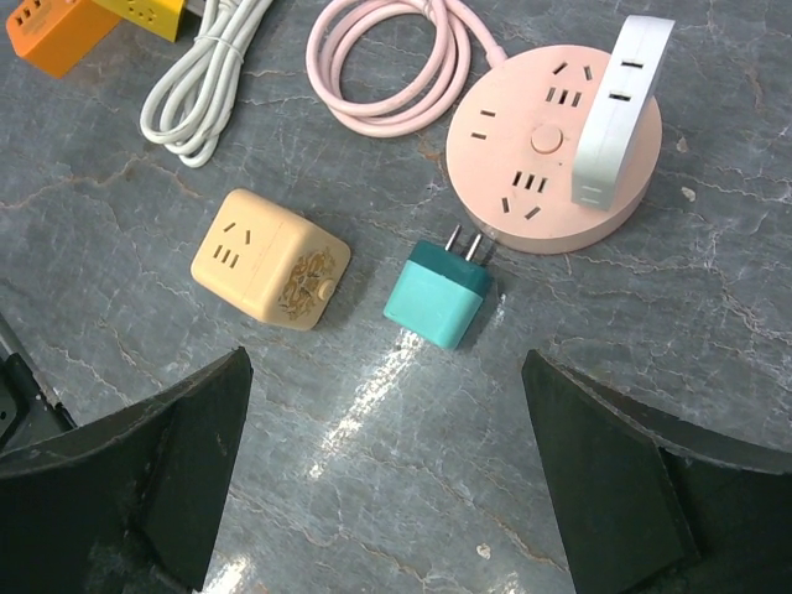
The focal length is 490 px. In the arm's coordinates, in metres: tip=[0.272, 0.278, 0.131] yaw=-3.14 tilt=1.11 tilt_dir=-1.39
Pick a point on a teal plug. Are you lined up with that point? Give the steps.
Teal plug: at (441, 287)
Spot straight below the gripper: (462, 382)
Gap right in the picture ≈ -0.004 m
Gap up in the picture ≈ 0.045 m
Picture right, in the arm's axes = (cos(yaw), sin(yaw)) = (cos(-3.14), sin(-3.14)) = (-1.000, -0.002)
Picture up, in the arm's axes = (-sin(yaw), cos(yaw)) = (0.002, -1.000)
Move = gap right × picture right + gap up × picture up = -0.004 × (-1.000, -0.002) + 0.045 × (0.002, -1.000) = (0.004, -0.045) m
Goal = tip + move = (0.272, 0.278) + (0.004, -0.045) = (0.276, 0.233) m
Distance to move = √(0.004² + (-0.045)²) = 0.045 m
Lined up (within 0.02 m)? 0.045 ≥ 0.02, so no
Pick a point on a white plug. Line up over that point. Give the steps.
White plug: at (625, 92)
Spot straight below the gripper: (462, 382)
Gap right in the picture ≈ 0.079 m
Gap up in the picture ≈ 0.095 m
Picture right, in the arm's axes = (cos(yaw), sin(yaw)) = (cos(-3.14), sin(-3.14)) = (-1.000, -0.002)
Picture up, in the arm's axes = (-sin(yaw), cos(yaw)) = (0.002, -1.000)
Move = gap right × picture right + gap up × picture up = 0.079 × (-1.000, -0.002) + 0.095 × (0.002, -1.000) = (-0.079, -0.095) m
Goal = tip + move = (0.272, 0.278) + (-0.079, -0.095) = (0.193, 0.183) m
Distance to move = √((-0.079)² + (-0.095)²) = 0.124 m
Lined up before the move (within 0.02 m)? 0.124 ≥ 0.02, so no
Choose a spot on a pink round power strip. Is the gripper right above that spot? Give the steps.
Pink round power strip: at (517, 123)
Spot straight below the gripper: (462, 382)
Gap right in the picture ≈ 0.039 m
Gap up in the picture ≈ 0.125 m
Picture right, in the arm's axes = (cos(yaw), sin(yaw)) = (cos(-3.14), sin(-3.14)) = (-1.000, -0.002)
Picture up, in the arm's axes = (-sin(yaw), cos(yaw)) = (0.002, -1.000)
Move = gap right × picture right + gap up × picture up = 0.039 × (-1.000, -0.002) + 0.125 × (0.002, -1.000) = (-0.039, -0.125) m
Goal = tip + move = (0.272, 0.278) + (-0.039, -0.125) = (0.233, 0.153) m
Distance to move = √((-0.039)² + (-0.125)²) = 0.131 m
Lined up (within 0.02 m)? 0.131 ≥ 0.02, so no
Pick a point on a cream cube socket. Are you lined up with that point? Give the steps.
Cream cube socket: at (265, 259)
Spot straight below the gripper: (462, 382)
Gap right in the picture ≈ -0.086 m
Gap up in the picture ≈ 0.060 m
Picture right, in the arm's axes = (cos(yaw), sin(yaw)) = (cos(-3.14), sin(-3.14)) = (-1.000, -0.002)
Picture up, in the arm's axes = (-sin(yaw), cos(yaw)) = (0.002, -1.000)
Move = gap right × picture right + gap up × picture up = -0.086 × (-1.000, -0.002) + 0.060 × (0.002, -1.000) = (0.086, -0.060) m
Goal = tip + move = (0.272, 0.278) + (0.086, -0.060) = (0.358, 0.218) m
Distance to move = √(0.086² + (-0.060)²) = 0.105 m
Lined up (within 0.02 m)? 0.105 ≥ 0.02, so no
